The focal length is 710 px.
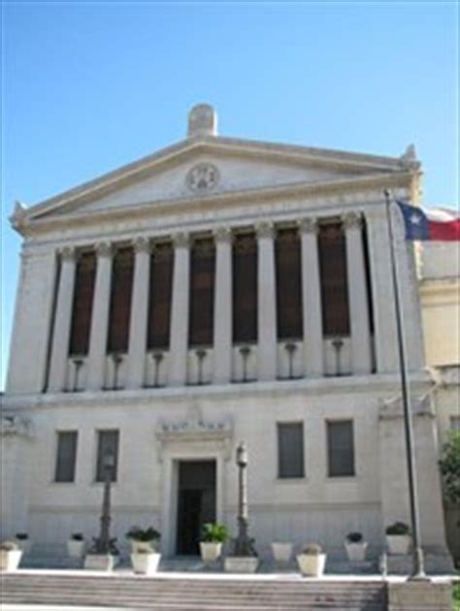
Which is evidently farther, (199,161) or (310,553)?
(199,161)

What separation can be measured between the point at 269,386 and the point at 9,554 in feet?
38.7

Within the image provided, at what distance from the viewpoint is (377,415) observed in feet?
91.0

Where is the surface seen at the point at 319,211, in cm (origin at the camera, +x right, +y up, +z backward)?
(404, 421, -3183)

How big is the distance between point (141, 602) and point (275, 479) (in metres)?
9.82

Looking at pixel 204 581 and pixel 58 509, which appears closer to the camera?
pixel 204 581

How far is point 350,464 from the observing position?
27719mm

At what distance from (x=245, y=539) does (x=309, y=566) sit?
3549 millimetres

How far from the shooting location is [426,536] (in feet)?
82.6

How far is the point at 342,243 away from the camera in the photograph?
31.6 metres

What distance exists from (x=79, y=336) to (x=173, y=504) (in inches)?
365

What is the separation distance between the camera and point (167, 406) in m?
30.4

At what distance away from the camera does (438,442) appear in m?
27.6

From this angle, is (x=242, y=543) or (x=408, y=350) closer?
(x=242, y=543)

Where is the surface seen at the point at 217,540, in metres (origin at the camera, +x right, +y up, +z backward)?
(-0.44, -8.47, -25.45)

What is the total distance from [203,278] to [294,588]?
1644 cm

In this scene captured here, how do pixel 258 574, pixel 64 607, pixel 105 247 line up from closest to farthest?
pixel 64 607
pixel 258 574
pixel 105 247

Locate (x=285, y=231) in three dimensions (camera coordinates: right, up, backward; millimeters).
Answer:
(2572, 3421, -32594)

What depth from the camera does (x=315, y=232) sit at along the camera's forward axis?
31.7 m

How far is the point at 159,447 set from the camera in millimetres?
29812

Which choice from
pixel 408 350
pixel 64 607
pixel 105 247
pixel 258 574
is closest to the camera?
pixel 64 607

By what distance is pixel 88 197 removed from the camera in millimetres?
35781

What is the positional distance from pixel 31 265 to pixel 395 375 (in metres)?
18.6
